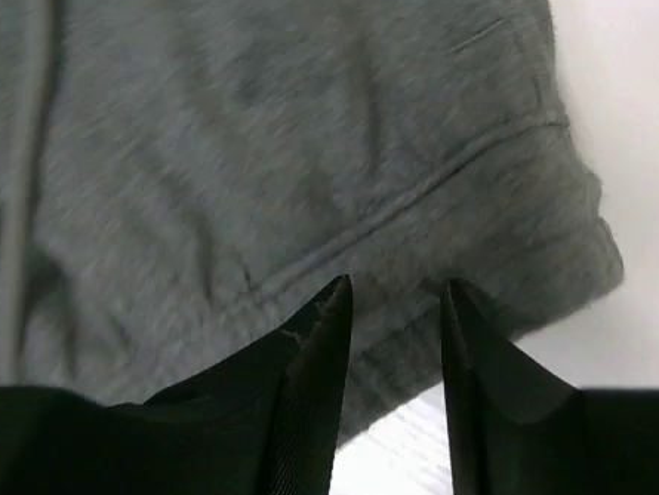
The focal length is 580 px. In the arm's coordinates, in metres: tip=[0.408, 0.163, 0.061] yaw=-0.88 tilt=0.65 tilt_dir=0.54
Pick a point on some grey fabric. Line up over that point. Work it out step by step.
Grey fabric: at (307, 94)
Where the gripper would land: (387, 255)
Offset right in the image ≈ -0.022 m
Offset up in the image ≈ 0.048 m
Image right, in the arm's axes = (cos(yaw), sin(yaw)) = (cos(-0.88), sin(-0.88)) = (0.637, -0.771)
Image up, in the arm's axes = (-sin(yaw), cos(yaw)) = (0.771, 0.637)
Move = offset right × image right + offset up × image up = -0.022 × (0.637, -0.771) + 0.048 × (0.771, 0.637) = (0.023, 0.048) m
Target = tip + move = (0.408, 0.163) + (0.023, 0.048) = (0.431, 0.211) m
Length of the move = √(0.023² + 0.048²) = 0.053 m
Lined up before the move (within 0.02 m)? 0.053 ≥ 0.02, so no
